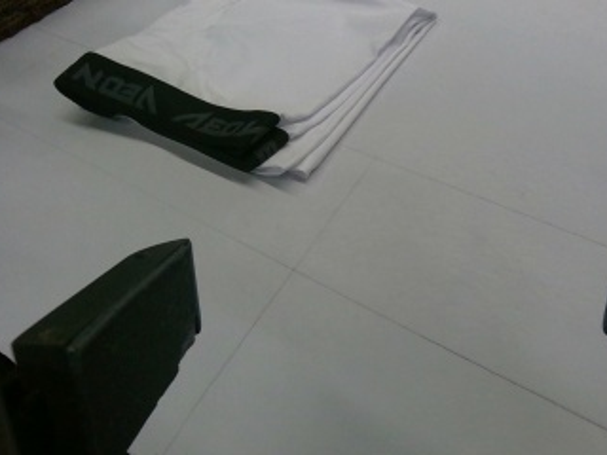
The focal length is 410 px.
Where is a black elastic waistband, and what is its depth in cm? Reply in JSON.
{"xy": [232, 135], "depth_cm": 25.3}
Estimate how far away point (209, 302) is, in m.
0.216
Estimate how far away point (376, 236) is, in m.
0.233
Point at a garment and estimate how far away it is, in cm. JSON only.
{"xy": [285, 61], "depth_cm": 31.9}
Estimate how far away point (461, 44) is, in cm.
32.8
